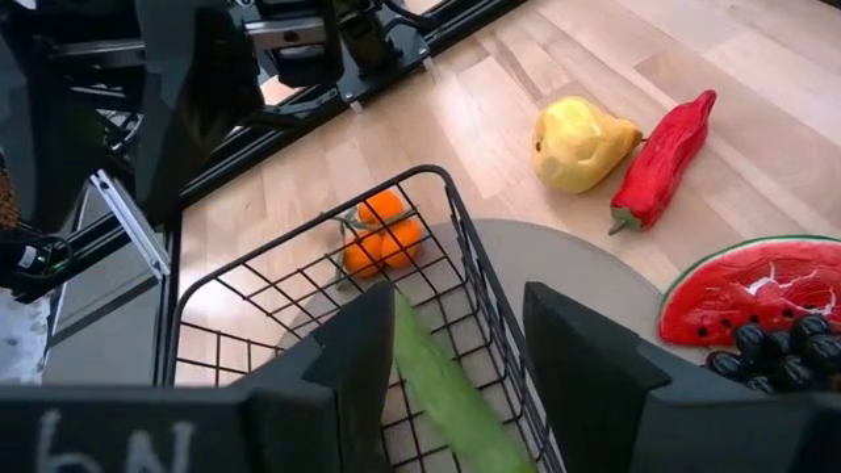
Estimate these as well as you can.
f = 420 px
Q1. Under 30 centimeters from my fingertips to the cucumber at pixel <460, 413>?
A1. Yes.

Q2. Under 12 centimeters from my fingertips to the watermelon slice at pixel <766, 283>?
A2. No.

Q3. Under 60 centimeters from my fingertips to the chili at pixel <676, 139>?
A3. Yes.

